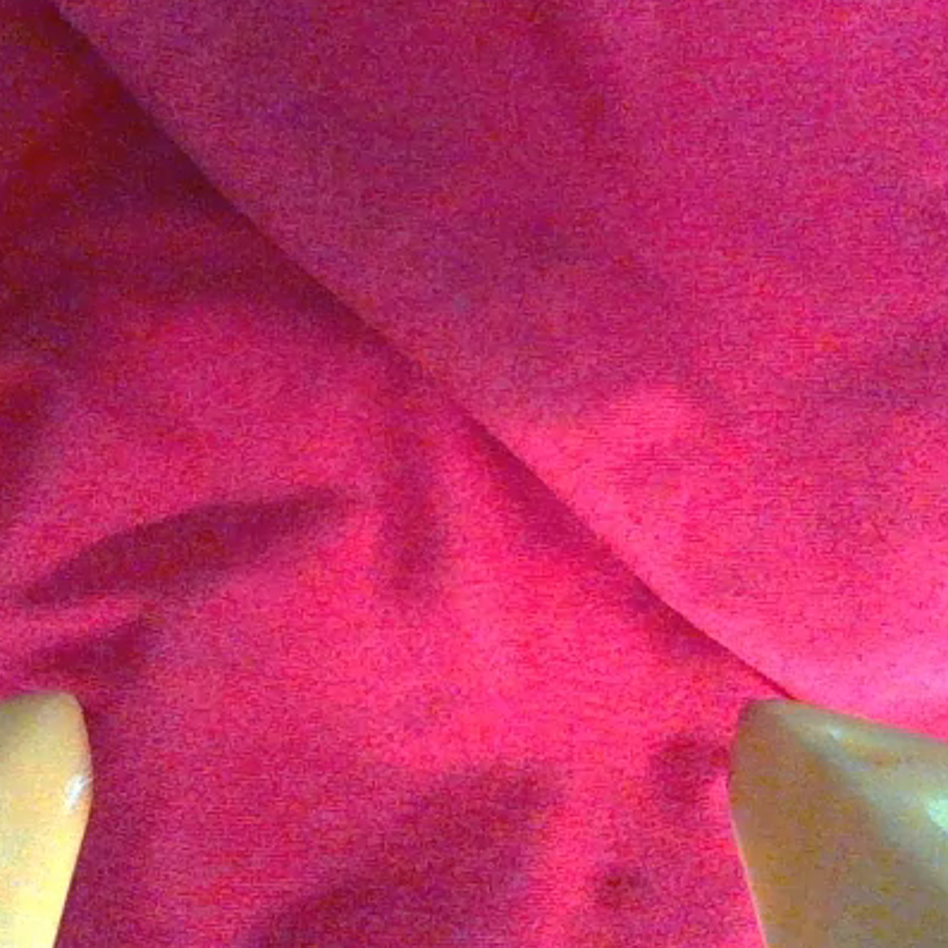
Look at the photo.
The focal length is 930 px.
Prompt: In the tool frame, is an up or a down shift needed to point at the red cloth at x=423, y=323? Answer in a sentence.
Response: To aim directly at the red cloth at x=423, y=323, the end effector must shift, in its own frame, up.

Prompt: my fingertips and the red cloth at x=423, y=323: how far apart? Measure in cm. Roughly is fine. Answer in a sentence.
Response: The red cloth is located 7 cm from the end effector's fingertips.

